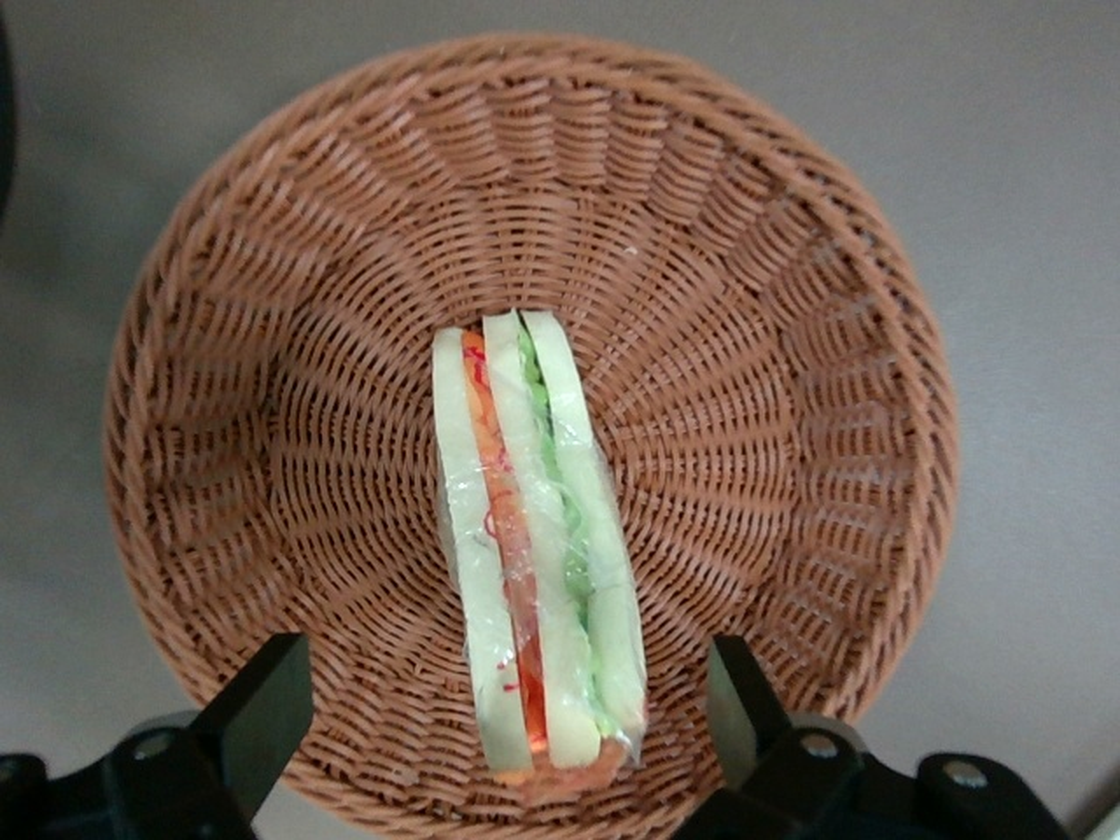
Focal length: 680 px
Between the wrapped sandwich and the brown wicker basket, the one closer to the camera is the wrapped sandwich.
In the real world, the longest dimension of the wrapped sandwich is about 153 millimeters.
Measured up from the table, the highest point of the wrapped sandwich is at 125 millimeters.
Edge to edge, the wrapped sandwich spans 50 millimeters.
